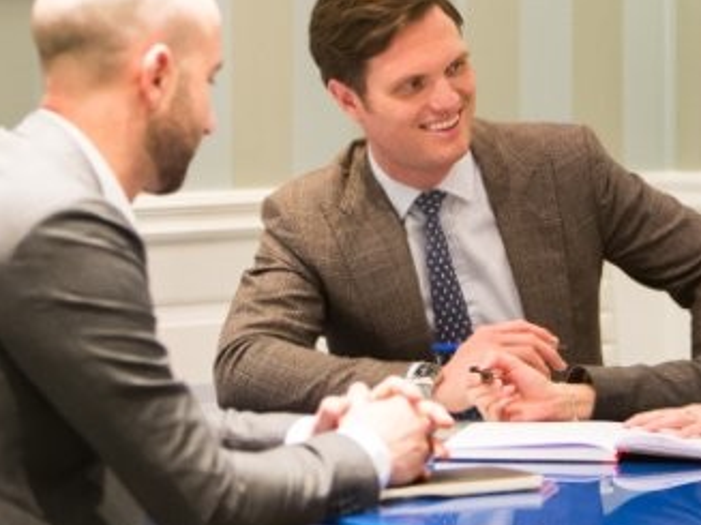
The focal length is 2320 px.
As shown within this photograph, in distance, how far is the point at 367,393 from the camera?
3.07 meters

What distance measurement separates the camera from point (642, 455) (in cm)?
324

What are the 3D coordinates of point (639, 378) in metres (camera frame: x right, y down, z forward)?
(0.46, 0.18, 3.68)

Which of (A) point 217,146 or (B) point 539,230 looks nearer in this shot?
(B) point 539,230

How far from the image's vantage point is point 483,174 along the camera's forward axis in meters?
4.10

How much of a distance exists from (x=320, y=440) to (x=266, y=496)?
0.19 m

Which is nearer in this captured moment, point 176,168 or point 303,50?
point 176,168

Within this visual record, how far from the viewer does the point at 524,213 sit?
4.08m

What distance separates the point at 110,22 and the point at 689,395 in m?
1.32

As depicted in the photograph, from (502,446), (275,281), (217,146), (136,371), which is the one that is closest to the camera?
(136,371)

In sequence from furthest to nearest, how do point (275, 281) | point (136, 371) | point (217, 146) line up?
point (217, 146), point (275, 281), point (136, 371)

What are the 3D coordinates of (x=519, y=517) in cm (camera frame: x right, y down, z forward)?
(21, 31, 282)

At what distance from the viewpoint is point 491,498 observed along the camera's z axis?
295 centimetres

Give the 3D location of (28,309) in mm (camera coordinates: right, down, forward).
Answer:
(-362, 53, 2648)

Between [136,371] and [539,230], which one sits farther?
[539,230]

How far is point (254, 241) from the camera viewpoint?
4.87 m

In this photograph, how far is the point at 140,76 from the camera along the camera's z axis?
289 cm

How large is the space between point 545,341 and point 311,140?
148 centimetres

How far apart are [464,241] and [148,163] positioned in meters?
1.22

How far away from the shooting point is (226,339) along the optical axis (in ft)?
12.7

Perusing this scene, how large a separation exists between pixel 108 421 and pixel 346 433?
0.40 metres

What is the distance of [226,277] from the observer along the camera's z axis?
484 centimetres

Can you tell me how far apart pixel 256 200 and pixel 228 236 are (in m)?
0.11
